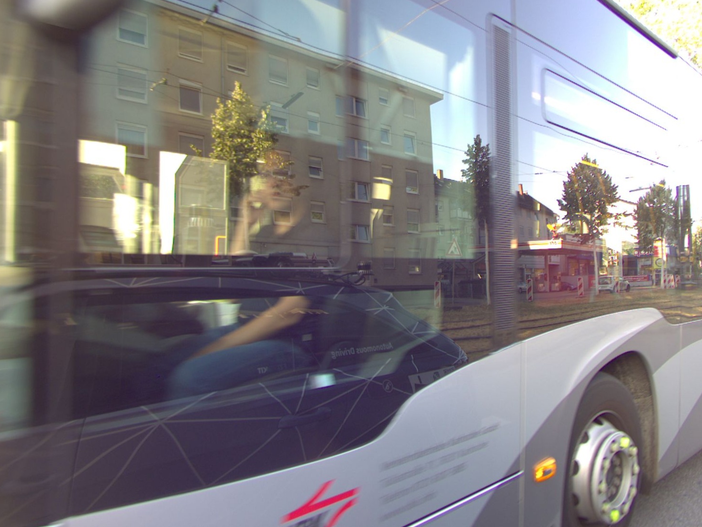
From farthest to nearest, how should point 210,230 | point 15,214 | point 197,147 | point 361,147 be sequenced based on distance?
point 15,214
point 361,147
point 210,230
point 197,147

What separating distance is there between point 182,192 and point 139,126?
0.16 metres

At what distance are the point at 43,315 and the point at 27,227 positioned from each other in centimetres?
51

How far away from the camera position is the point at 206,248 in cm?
111

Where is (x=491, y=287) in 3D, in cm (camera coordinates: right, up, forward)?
(84, -14, 280)

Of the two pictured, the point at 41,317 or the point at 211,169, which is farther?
the point at 41,317

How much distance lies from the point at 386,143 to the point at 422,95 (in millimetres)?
173

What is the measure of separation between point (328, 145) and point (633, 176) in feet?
21.3

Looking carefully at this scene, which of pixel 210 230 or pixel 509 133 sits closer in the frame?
pixel 210 230

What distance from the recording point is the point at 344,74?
4.32 ft

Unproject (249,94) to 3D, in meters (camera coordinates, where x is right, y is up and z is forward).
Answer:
(-0.23, 0.37, 1.10)

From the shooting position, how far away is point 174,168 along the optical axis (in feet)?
3.44

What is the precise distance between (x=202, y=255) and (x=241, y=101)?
36 cm

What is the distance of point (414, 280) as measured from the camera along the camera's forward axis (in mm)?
4766

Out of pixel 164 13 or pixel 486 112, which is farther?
pixel 486 112

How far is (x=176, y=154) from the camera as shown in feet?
3.67

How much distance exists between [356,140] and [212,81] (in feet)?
1.40

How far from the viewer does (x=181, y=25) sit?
3.85 feet

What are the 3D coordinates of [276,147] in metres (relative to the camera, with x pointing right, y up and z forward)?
(-0.19, 0.28, 1.21)

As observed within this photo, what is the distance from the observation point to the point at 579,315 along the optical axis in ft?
16.7

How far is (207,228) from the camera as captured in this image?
113cm

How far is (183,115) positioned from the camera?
1071mm

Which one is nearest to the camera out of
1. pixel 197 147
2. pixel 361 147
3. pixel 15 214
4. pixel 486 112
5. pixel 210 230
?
pixel 197 147
